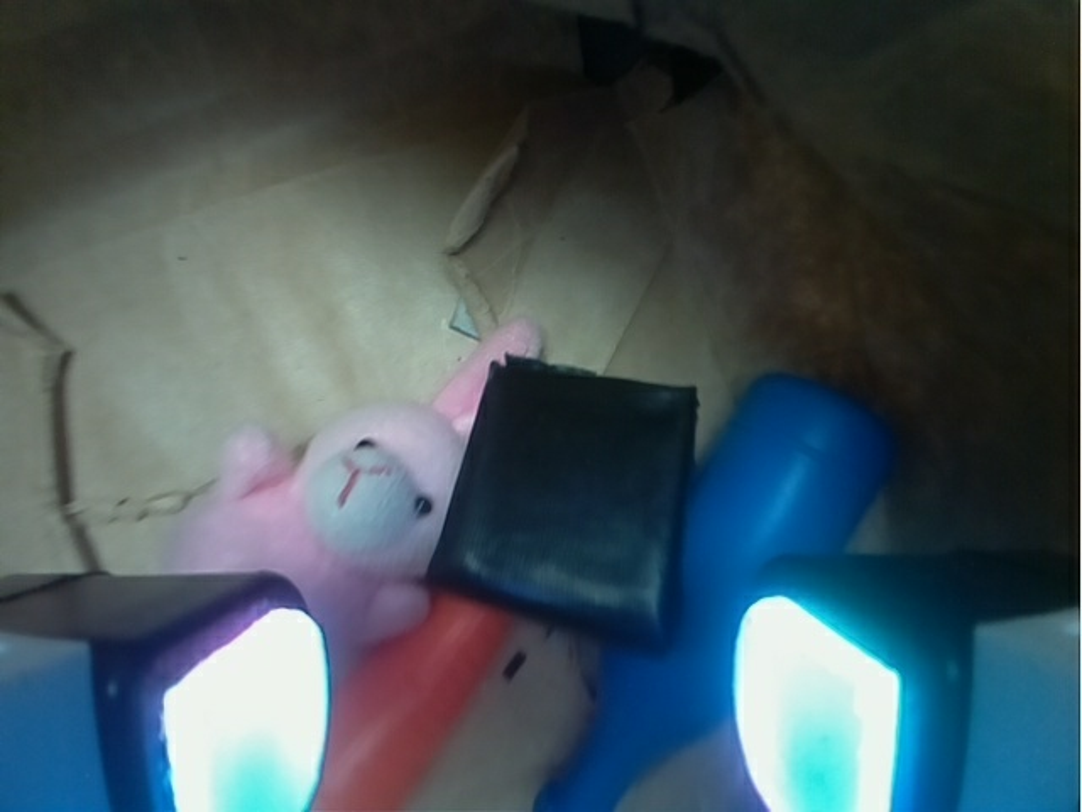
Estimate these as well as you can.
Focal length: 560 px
To end up at the blue bottle, should the small matte black square box at (565,515) be nudged left or right? right
Given that the pink plush bunny won't move, must the blue bottle go left or right to reach it? left
Is the small matte black square box at (565,515) narrow enough to fit between gripper fingers opened all the way to 1.9 cm? no
